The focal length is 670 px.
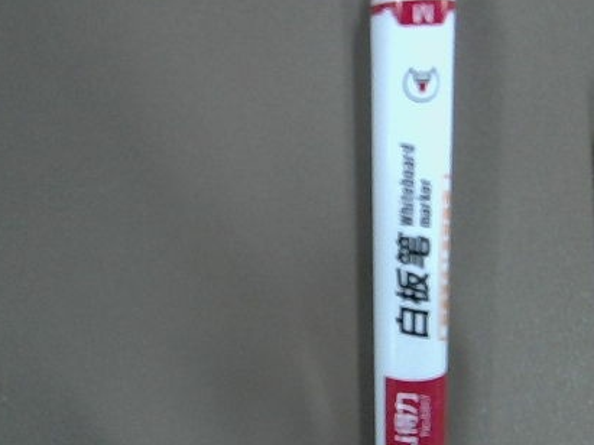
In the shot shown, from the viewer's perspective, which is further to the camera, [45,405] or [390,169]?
[45,405]

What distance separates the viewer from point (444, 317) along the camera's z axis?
135 millimetres

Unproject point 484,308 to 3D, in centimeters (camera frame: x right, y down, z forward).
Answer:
(4.2, 1.9, 14.9)

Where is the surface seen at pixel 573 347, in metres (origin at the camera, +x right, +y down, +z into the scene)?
(0.062, 0.028, 0.151)

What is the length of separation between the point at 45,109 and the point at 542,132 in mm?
104

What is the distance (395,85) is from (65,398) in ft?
0.328

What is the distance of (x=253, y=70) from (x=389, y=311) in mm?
57

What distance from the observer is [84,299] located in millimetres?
147

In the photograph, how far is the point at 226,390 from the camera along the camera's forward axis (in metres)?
0.151

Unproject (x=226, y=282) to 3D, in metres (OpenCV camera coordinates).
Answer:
(-0.016, 0.013, 0.147)

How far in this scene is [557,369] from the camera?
15.2cm

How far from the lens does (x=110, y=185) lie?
0.143m

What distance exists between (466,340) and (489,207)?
30 millimetres

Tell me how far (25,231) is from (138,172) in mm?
28

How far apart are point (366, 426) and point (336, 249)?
0.139 ft

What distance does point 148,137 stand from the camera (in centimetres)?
14.1

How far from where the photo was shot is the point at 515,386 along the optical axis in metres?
0.152

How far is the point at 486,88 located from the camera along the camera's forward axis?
14.0 centimetres

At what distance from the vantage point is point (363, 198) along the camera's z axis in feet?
0.473
